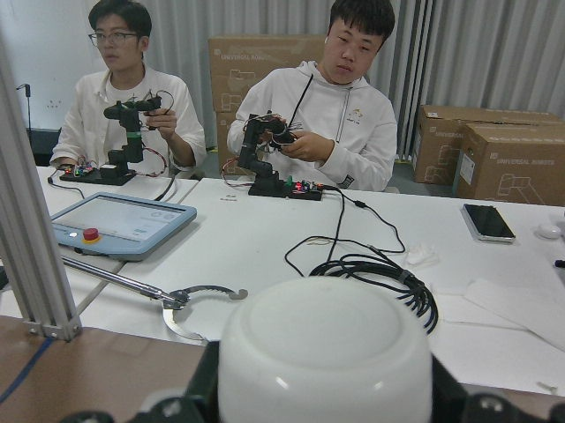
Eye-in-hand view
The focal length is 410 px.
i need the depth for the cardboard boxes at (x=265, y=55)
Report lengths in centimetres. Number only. 273
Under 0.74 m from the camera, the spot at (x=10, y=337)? yes
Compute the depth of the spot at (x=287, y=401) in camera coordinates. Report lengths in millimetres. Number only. 99
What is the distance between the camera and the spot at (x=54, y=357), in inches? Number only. 20
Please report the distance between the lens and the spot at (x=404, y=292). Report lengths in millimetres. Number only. 742
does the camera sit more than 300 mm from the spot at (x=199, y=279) yes
